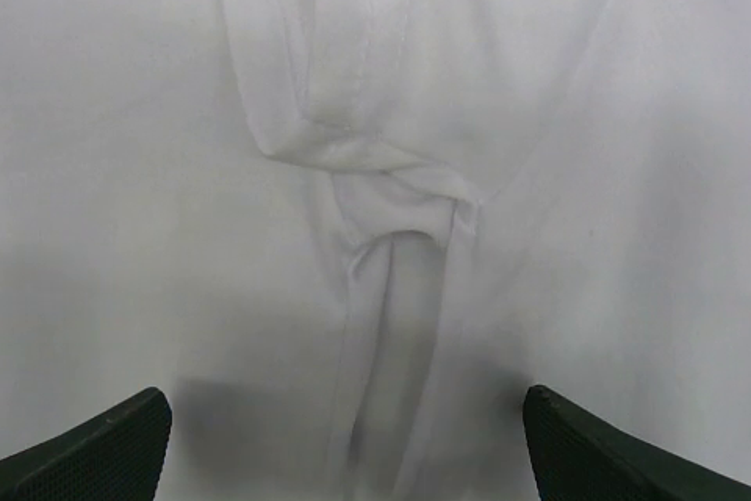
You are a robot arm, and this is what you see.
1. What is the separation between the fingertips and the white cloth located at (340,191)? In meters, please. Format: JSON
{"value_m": 0.051}
